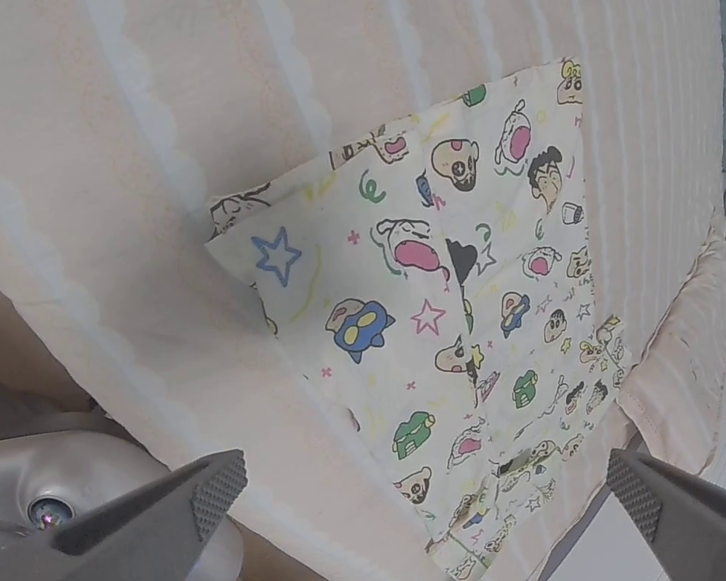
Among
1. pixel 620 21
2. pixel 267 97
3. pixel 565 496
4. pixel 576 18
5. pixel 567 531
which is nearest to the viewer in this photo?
pixel 267 97

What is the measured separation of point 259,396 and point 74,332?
0.108 meters

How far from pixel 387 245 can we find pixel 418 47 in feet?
0.425

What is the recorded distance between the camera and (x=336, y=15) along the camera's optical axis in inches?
7.32

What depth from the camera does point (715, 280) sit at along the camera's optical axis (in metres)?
0.768

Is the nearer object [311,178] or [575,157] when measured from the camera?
[311,178]

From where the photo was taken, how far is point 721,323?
80.1 cm

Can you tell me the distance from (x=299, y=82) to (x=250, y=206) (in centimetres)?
7.7

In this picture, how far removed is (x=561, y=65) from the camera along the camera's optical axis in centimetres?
27.7

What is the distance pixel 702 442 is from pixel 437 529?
81.7 cm

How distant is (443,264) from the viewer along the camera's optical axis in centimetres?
24.8

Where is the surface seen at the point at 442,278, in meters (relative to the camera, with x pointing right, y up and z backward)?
(0.053, 0.008, -0.251)

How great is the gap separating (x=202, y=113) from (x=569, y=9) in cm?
34.7

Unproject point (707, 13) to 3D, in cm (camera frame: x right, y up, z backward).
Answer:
(78.7, 66.1, -54.5)

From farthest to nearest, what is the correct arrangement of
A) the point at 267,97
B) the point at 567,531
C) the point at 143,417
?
the point at 567,531 > the point at 143,417 > the point at 267,97

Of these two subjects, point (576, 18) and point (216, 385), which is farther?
point (576, 18)

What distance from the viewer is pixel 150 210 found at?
170 millimetres

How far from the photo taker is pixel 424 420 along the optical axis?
306 millimetres

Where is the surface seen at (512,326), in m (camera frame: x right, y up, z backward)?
(0.143, -0.036, -0.354)

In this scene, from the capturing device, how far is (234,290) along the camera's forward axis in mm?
203

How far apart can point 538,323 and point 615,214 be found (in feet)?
0.666

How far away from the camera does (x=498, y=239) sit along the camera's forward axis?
0.978 feet

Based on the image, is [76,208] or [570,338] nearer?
[76,208]
